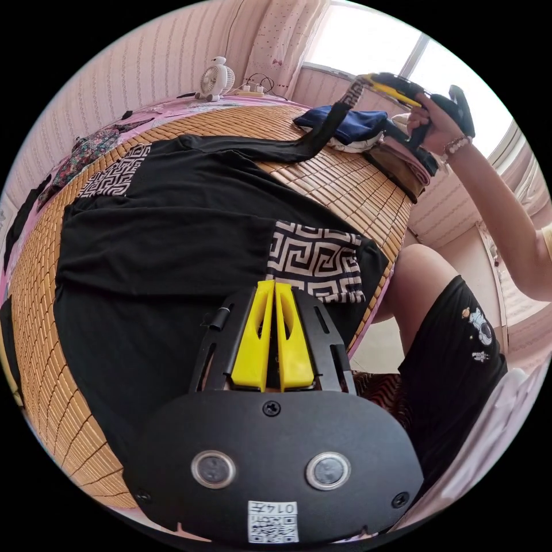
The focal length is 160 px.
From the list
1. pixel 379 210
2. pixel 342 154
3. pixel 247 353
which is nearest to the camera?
pixel 247 353

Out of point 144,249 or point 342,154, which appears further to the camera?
point 342,154

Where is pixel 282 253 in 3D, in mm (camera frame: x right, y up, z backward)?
(4, 30, -178)

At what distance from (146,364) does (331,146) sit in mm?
595

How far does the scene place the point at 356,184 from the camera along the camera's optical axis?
0.994 feet

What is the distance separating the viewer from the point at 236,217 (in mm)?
185

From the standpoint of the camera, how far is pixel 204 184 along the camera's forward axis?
20.3 cm

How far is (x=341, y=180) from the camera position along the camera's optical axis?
0.966 feet

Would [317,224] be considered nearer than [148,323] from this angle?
No

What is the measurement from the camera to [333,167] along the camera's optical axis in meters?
0.31

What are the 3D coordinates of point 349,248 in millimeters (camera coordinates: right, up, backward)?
(89, 41, -189)

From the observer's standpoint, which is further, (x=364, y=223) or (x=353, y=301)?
(x=364, y=223)

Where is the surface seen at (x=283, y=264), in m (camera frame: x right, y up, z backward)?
(0.005, 0.018, -0.174)

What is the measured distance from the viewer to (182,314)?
135 millimetres

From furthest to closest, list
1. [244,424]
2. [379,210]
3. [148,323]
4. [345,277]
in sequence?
1. [379,210]
2. [345,277]
3. [148,323]
4. [244,424]

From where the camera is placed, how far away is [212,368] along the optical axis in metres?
0.06

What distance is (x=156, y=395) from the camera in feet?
0.33

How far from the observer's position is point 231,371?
6.1 centimetres

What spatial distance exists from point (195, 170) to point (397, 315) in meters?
0.46

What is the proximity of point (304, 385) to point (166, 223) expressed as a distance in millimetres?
216

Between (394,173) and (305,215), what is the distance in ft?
1.43

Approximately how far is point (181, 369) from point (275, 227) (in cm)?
17.9

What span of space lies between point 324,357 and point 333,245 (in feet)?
0.48
